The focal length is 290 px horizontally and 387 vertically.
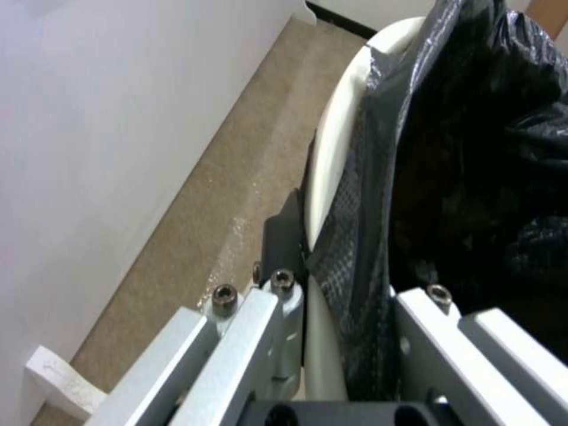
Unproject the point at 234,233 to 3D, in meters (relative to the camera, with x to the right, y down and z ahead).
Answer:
(-0.114, 0.041, 0.678)

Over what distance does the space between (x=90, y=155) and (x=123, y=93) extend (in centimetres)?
7.9

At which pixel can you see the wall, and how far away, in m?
[130,118], 0.431 m

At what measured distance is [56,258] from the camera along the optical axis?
1.173 feet

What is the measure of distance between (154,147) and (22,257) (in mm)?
240

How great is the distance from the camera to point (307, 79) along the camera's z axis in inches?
45.57

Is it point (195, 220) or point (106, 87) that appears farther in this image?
point (195, 220)

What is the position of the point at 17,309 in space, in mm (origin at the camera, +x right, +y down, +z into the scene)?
(-296, 83, 320)

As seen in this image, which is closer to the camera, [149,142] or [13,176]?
[13,176]

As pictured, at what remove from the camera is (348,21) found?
60.38 inches

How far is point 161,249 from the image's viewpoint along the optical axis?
1.936 feet

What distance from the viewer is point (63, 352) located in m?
0.412

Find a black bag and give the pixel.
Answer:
(461, 148)

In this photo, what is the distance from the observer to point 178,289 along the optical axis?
1.849 feet

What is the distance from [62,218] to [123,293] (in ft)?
0.655

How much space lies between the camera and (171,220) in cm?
62.9

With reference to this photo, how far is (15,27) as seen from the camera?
0.253 meters

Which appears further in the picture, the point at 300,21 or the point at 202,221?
the point at 300,21

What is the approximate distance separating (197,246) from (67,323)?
25.9cm
